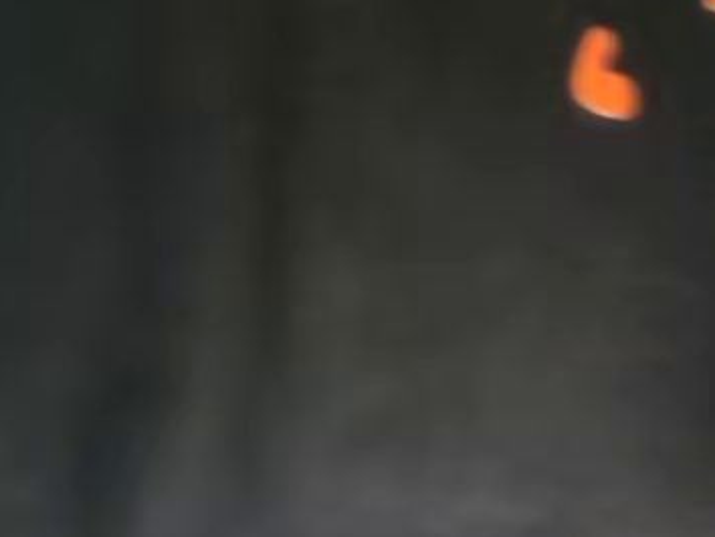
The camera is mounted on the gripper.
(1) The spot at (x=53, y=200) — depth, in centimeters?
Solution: around 14.7 centimeters
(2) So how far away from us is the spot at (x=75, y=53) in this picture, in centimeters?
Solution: around 14.1 centimeters
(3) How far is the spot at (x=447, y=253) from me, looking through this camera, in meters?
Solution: around 0.145 meters
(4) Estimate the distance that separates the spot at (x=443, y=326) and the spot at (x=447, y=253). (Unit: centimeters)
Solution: around 0.9 centimeters
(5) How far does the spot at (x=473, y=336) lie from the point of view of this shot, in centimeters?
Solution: around 14.8 centimeters
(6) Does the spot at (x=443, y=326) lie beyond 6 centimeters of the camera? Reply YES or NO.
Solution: YES
